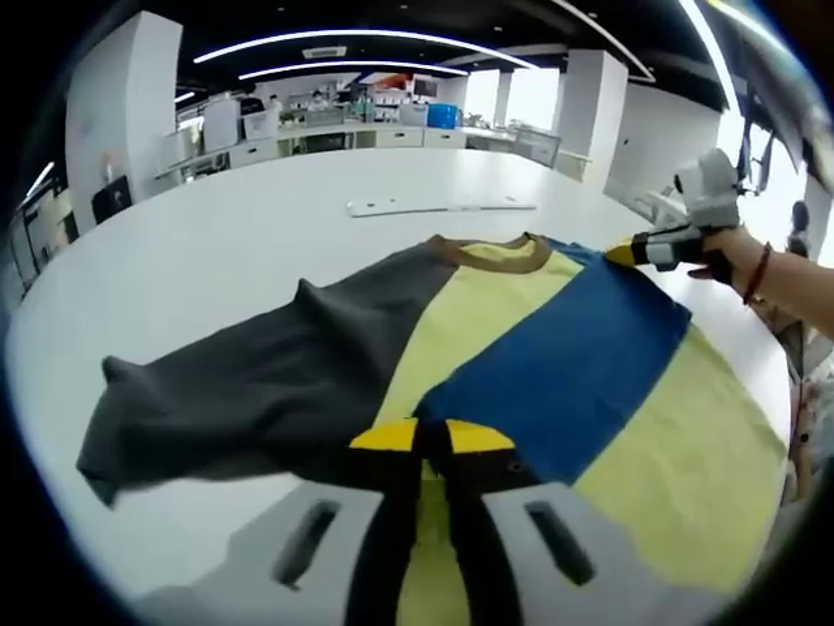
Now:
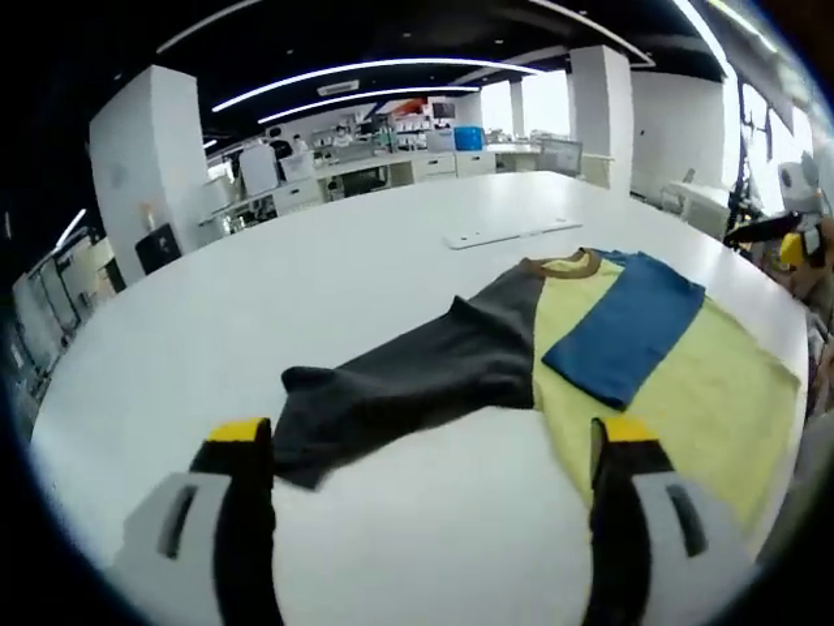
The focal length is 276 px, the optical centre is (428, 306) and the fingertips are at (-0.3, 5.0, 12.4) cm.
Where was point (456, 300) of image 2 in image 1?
[302, 287]
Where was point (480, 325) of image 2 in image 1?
[322, 328]
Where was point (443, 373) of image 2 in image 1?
[230, 403]
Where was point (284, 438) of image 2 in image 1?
[88, 441]
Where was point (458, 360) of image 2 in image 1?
[257, 387]
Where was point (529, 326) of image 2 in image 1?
[397, 342]
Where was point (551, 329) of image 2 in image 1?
[438, 350]
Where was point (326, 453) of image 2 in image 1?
[114, 469]
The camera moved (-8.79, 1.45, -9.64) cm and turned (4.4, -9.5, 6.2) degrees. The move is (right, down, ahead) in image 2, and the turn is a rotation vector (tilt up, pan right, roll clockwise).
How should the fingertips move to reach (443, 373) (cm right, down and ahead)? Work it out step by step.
Same point in image 1: (230, 403)
Lens distortion: too large to triangulate
Depth by eye ≈ 21.3 cm
Right of the camera = (x - centre x) · depth / focal length = (443 - 428) · 21.3 / 276 = 1.2 cm
Down from the camera = (y - centre y) · depth / focal length = (373 - 306) · 21.3 / 276 = 5.2 cm
From the fingertips = (right, down, depth) - fingertips = (1.2, 5.2, 21.3) - (-0.3, 5.0, 12.4) = (1.5, 0.2, 8.9) cm
Would the fingertips close on that exact spot? no
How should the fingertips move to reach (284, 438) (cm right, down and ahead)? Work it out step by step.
Same point in image 1: (88, 441)
Lens distortion: too large to triangulate
Depth by eye ≈ 17.1 cm
Right of the camera ≈ -10.9 cm
Down from the camera ≈ 10.0 cm
From the fingertips = (right, down, depth) - fingertips = (-10.9, 10.0, 17.1) - (-0.3, 5.0, 12.4) = (-10.6, 5.0, 4.7) cm
Would the fingertips close on that exact spot? no
